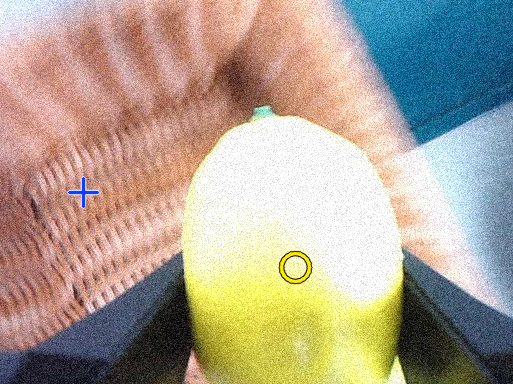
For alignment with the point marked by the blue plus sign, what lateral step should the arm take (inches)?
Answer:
Left by 4.2 in.
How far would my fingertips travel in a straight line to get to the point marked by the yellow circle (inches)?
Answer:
Roughly 1.8 in.
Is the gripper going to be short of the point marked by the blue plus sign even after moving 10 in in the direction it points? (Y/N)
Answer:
N.
